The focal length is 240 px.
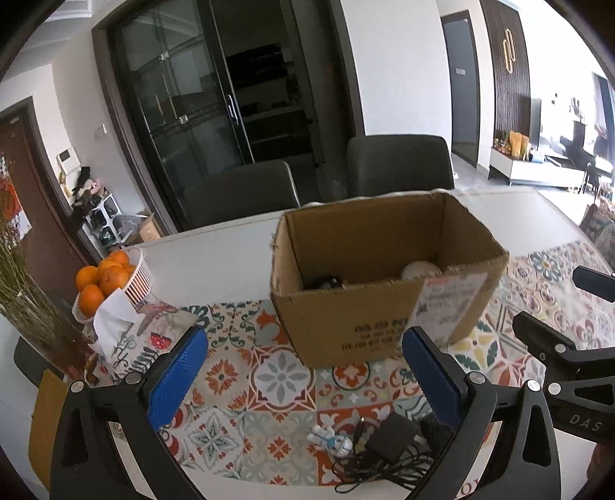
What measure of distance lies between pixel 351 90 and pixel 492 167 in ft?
6.746

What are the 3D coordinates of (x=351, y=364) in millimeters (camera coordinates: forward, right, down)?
(279, 60, 131)

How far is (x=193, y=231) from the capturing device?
2.123 feet

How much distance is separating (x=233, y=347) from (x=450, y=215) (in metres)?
0.373

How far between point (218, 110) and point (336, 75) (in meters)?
0.758

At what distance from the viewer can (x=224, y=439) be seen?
0.229 meters

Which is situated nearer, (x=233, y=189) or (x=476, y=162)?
(x=233, y=189)

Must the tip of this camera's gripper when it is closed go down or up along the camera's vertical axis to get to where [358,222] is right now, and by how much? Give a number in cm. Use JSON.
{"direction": "up", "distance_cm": 8.6}

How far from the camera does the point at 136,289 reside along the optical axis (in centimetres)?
42.3

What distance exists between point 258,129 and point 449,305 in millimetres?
3293

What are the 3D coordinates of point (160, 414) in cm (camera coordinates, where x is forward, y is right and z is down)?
(5.9, -5.1, 5.4)

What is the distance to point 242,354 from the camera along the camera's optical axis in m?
0.327

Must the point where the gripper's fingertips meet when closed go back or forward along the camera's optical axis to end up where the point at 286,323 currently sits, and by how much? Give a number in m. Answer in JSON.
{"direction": "forward", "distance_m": 0.086}

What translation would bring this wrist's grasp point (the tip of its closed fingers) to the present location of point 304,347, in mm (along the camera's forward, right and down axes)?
(116, 0, 59)

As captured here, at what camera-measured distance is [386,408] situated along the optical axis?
0.760 ft

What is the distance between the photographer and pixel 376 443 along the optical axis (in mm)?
181

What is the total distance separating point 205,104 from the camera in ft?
3.715

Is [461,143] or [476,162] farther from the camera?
[461,143]

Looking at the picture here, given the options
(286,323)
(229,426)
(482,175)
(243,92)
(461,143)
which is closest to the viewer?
(286,323)

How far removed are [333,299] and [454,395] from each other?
0.447 feet

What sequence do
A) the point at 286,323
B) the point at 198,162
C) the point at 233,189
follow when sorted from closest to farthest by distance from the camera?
the point at 286,323
the point at 233,189
the point at 198,162

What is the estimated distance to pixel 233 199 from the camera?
65.7 centimetres

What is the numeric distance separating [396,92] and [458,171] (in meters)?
1.825

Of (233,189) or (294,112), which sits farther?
(294,112)

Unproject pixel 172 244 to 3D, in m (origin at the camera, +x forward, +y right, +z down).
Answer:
(0.622, -0.394, -0.051)

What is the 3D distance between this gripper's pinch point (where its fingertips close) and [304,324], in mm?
87

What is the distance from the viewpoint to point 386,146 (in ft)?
2.229
